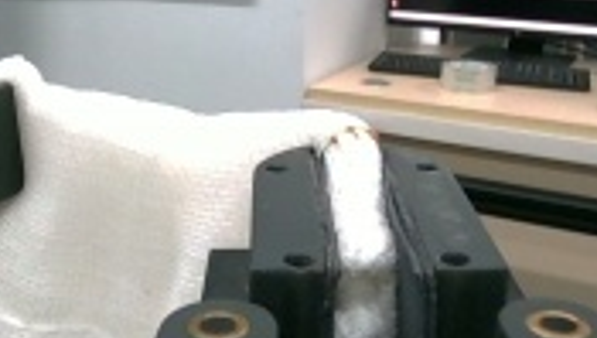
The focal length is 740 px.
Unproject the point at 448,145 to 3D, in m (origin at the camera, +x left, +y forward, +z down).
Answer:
(-0.261, 1.300, -0.042)

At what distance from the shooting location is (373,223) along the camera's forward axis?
0.09 meters

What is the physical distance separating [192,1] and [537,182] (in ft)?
2.39

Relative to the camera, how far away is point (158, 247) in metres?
0.14

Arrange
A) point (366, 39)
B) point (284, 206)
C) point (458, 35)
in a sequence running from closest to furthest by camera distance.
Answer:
point (284, 206) → point (366, 39) → point (458, 35)

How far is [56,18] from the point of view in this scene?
1.62 meters

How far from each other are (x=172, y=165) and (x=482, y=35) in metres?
1.74

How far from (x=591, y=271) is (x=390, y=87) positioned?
0.49 m

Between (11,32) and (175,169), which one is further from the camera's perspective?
(11,32)

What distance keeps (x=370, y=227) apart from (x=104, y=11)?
5.110 ft

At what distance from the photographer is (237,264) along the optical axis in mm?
88

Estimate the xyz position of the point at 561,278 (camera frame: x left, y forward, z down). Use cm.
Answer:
(-46.4, 132.4, 19.3)

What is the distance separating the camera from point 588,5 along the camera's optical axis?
153.4 cm

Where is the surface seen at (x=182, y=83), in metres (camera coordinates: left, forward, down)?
(0.238, 1.511, -0.175)

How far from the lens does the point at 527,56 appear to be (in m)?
1.67

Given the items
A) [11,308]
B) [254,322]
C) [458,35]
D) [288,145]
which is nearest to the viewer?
[254,322]

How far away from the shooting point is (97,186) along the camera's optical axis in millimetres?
150

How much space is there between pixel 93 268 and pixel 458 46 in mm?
1709

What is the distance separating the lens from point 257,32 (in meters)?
1.40

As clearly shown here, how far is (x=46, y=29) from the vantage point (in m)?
1.64

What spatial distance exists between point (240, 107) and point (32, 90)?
1.31 meters

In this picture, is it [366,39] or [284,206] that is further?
[366,39]

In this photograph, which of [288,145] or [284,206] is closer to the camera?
[284,206]
